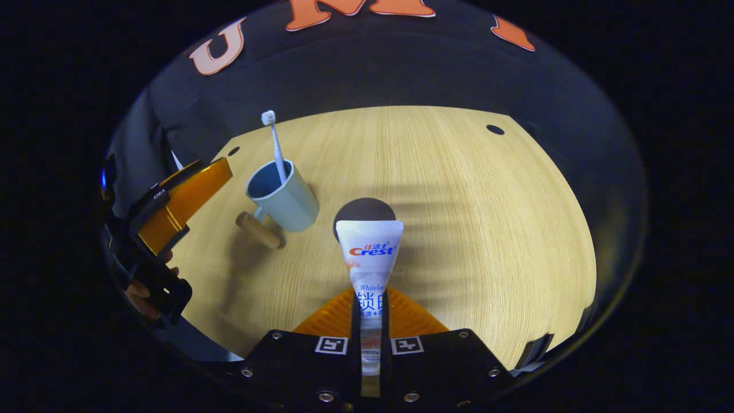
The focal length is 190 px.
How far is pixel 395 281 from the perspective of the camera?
0.673ft

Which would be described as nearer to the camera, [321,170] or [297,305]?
[297,305]

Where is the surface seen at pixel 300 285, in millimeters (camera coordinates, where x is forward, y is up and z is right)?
(217, -88, -81)

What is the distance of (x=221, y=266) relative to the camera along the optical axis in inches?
10.05

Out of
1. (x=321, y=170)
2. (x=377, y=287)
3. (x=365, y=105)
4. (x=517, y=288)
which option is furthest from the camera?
(x=365, y=105)

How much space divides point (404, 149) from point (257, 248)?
318 mm

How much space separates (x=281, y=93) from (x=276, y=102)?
0.159 feet

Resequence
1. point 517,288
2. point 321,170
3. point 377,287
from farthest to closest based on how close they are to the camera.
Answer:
1. point 321,170
2. point 517,288
3. point 377,287

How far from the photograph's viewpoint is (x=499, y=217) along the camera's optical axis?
220 mm

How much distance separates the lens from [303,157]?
1.187ft

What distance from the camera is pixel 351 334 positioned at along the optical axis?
83 mm

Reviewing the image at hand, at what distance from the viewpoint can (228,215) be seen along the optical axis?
1.029 ft

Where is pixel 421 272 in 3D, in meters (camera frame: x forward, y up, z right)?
(0.205, -0.062, 0.065)

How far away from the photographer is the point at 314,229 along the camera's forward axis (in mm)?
258

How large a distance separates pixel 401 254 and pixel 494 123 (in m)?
0.480

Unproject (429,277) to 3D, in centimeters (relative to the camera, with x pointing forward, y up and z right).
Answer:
(19.9, -6.8, 7.4)

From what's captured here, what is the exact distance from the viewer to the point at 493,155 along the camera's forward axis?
286 mm

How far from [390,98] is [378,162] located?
300 mm

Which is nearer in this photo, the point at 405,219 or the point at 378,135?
the point at 405,219

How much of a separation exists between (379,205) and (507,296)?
0.220 meters

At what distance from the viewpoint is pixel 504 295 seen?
6.54 inches

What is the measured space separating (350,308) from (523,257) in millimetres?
234

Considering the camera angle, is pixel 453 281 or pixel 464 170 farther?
pixel 464 170
